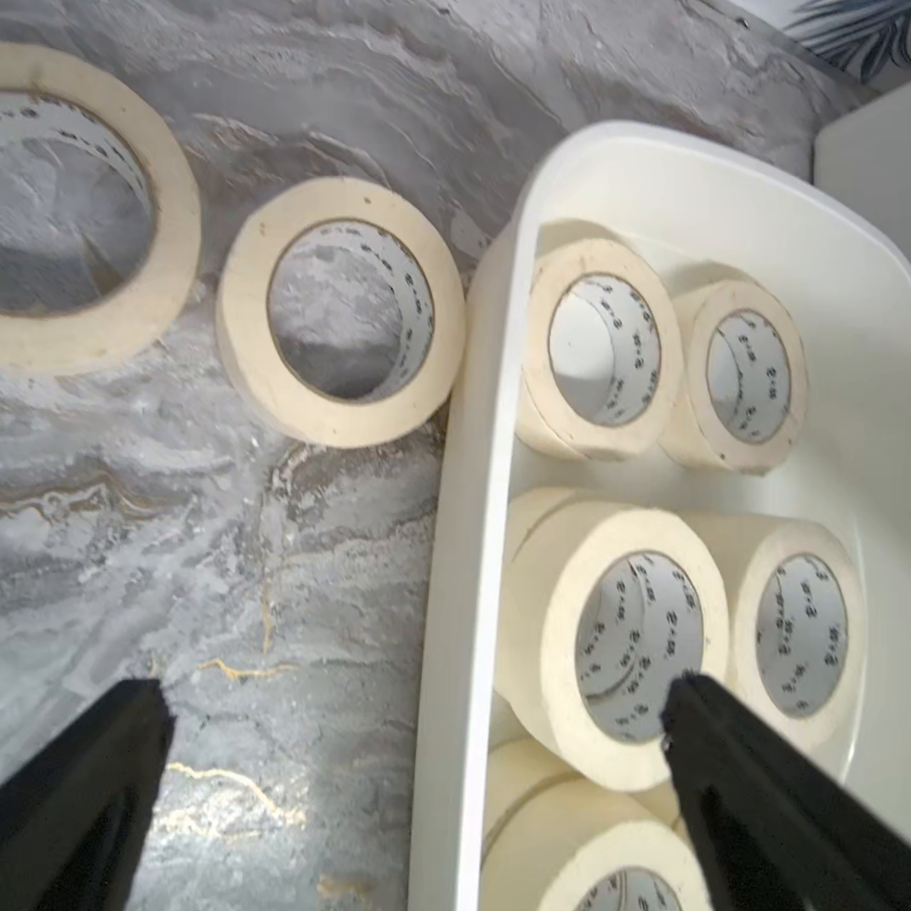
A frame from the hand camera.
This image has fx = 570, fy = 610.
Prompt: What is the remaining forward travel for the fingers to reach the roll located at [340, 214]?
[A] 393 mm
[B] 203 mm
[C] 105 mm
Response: [B]

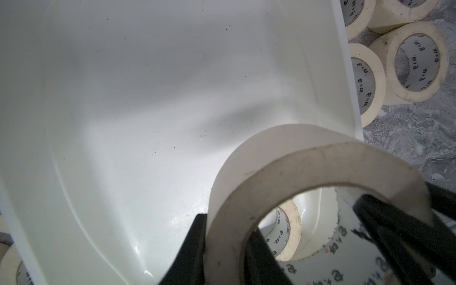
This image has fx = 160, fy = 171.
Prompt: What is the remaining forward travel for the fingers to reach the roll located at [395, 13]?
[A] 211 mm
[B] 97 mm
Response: [A]

